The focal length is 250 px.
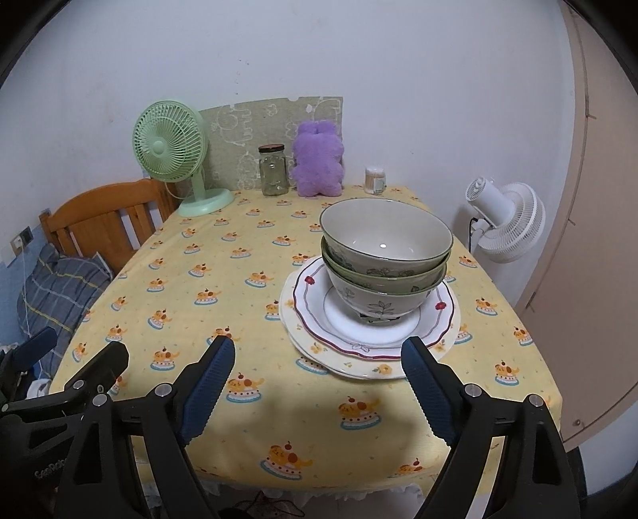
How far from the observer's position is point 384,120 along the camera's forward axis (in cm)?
61.0

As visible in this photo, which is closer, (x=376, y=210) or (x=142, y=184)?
(x=376, y=210)

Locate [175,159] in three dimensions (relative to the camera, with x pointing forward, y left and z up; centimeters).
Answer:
(45.6, 32.8, 26.3)

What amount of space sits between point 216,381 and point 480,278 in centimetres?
41.6

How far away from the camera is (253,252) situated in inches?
16.85

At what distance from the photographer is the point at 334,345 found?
20.8cm

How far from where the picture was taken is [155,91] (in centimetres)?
48.8

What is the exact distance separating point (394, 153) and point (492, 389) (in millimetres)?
693

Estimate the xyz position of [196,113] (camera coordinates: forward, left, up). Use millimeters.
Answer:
(413, 269, 357)

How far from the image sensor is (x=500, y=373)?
0.21 meters

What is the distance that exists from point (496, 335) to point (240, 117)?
0.79m

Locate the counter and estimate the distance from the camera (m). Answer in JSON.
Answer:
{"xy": [247, 430], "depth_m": 0.187}

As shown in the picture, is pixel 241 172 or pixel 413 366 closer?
pixel 413 366

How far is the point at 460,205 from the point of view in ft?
2.53

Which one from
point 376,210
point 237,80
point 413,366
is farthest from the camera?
point 237,80

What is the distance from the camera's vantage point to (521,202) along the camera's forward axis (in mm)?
535

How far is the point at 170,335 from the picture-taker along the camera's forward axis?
0.28 metres

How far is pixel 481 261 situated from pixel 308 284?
3.371 feet
